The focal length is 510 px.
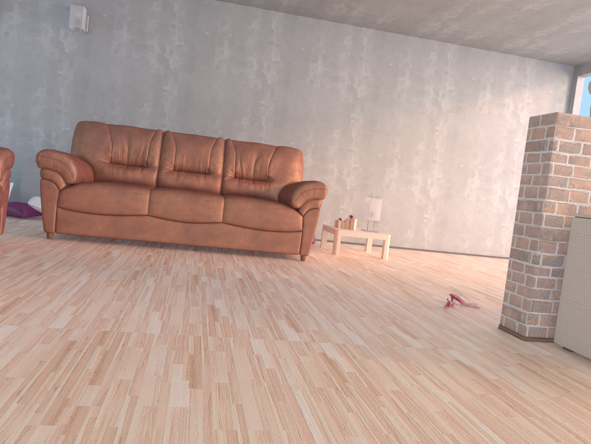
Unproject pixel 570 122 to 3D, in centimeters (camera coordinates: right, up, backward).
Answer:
(125, 45, -233)

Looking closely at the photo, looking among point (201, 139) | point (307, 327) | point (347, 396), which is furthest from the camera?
point (201, 139)

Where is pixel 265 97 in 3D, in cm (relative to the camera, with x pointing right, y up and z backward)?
(-33, 137, -568)

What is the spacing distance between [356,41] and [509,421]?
5.09m

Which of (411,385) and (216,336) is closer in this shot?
(411,385)

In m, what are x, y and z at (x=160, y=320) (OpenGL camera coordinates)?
(-0.54, -0.39, -2.03)

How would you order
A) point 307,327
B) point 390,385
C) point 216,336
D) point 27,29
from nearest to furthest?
1. point 390,385
2. point 216,336
3. point 307,327
4. point 27,29

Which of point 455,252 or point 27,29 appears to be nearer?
point 27,29

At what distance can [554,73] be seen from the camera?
6.32 m

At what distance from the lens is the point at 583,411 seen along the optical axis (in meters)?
1.58

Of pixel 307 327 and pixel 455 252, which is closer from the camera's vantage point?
pixel 307 327

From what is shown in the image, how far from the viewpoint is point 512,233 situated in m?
6.40

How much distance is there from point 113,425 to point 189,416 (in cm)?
18

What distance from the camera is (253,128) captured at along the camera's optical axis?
18.6 ft

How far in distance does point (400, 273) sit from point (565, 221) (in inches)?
71.0

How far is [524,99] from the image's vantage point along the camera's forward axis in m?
6.27

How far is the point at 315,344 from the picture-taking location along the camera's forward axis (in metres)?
1.95

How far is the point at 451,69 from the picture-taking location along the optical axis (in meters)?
6.06

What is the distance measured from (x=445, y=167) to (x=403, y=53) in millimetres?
1431

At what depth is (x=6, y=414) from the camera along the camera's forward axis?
1.16 meters

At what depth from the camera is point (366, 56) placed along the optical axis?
5.85 metres

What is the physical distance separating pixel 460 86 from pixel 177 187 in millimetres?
3656

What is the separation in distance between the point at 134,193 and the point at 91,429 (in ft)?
9.41
